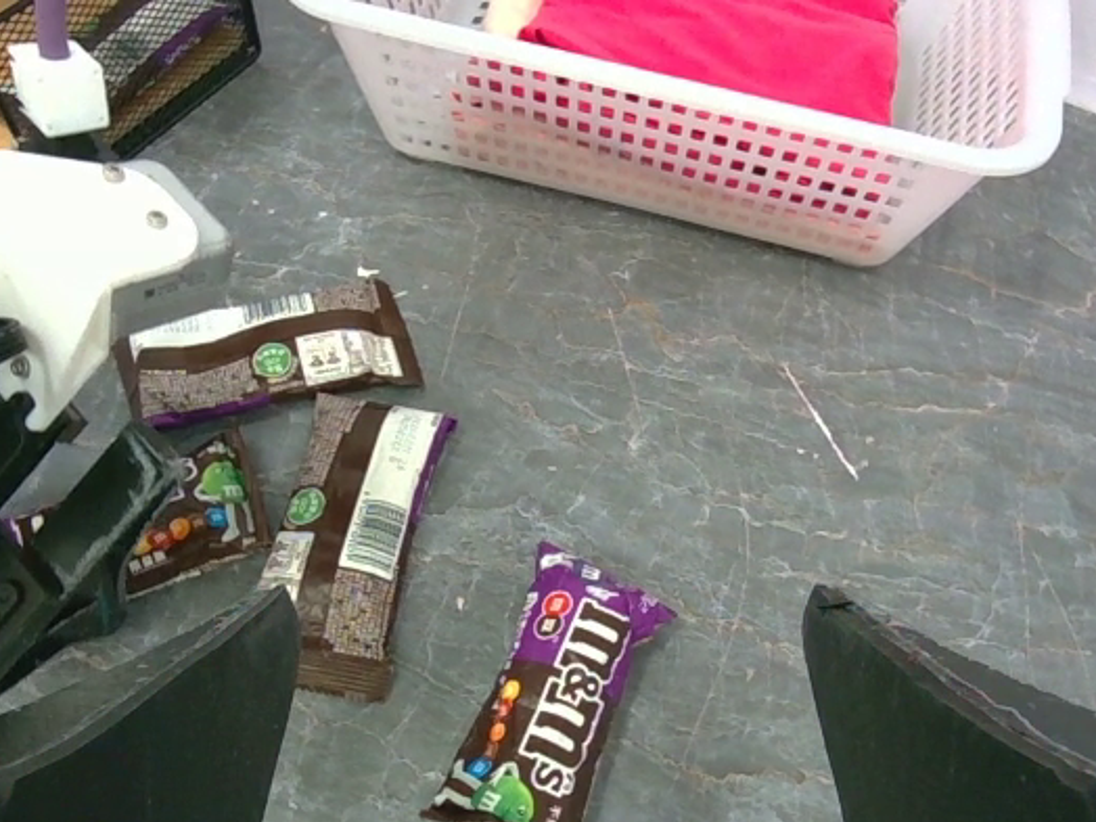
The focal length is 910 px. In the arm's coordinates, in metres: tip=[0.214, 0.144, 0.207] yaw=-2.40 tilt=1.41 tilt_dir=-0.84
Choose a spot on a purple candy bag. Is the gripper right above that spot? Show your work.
Purple candy bag: at (515, 789)
Spot straight below the gripper: (516, 816)
Gap right in the picture ≈ -0.001 m
Gap up in the picture ≈ 0.008 m
Picture right, in the arm's axes = (cos(yaw), sin(yaw)) = (cos(-2.40), sin(-2.40)) = (-0.737, -0.675)
Picture up, in the arm's axes = (-sin(yaw), cos(yaw)) = (0.675, -0.737)
Move = gap right × picture right + gap up × picture up = -0.001 × (-0.737, -0.675) + 0.008 × (0.675, -0.737) = (0.006, -0.005) m
New position = tip + move = (0.214, 0.144) + (0.006, -0.005) = (0.220, 0.139) m
Distance to move = √(0.006² + (-0.005)²) = 0.008 m
Lined up (within 0.02 m)? 0.008 < 0.02, so yes
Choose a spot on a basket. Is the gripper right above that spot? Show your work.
Basket: at (818, 183)
Spot straight below the gripper: (516, 816)
Gap right in the picture ≈ 0.126 m
Gap up in the picture ≈ 0.268 m
Picture right, in the arm's axes = (cos(yaw), sin(yaw)) = (cos(-2.40), sin(-2.40)) = (-0.737, -0.675)
Picture up, in the arm's axes = (-sin(yaw), cos(yaw)) = (0.675, -0.737)
Move = gap right × picture right + gap up × picture up = 0.126 × (-0.737, -0.675) + 0.268 × (0.675, -0.737) = (0.088, -0.283) m
New position = tip + move = (0.214, 0.144) + (0.088, -0.283) = (0.302, -0.139) m
Distance to move = √(0.088² + (-0.283)²) = 0.296 m
Lined up (within 0.02 m)? 0.296 ≥ 0.02, so no
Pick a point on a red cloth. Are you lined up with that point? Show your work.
Red cloth: at (793, 51)
Spot straight below the gripper: (516, 816)
Gap right in the picture ≈ 0.133 m
Gap up in the picture ≈ 0.380 m
Picture right, in the arm's axes = (cos(yaw), sin(yaw)) = (cos(-2.40), sin(-2.40)) = (-0.737, -0.675)
Picture up, in the arm's axes = (-sin(yaw), cos(yaw)) = (0.675, -0.737)
Move = gap right × picture right + gap up × picture up = 0.133 × (-0.737, -0.675) + 0.380 × (0.675, -0.737) = (0.158, -0.370) m
New position = tip + move = (0.214, 0.144) + (0.158, -0.370) = (0.372, -0.226) m
Distance to move = √(0.158² + (-0.370)²) = 0.402 m
Lined up (within 0.02 m)? 0.402 ≥ 0.02, so no
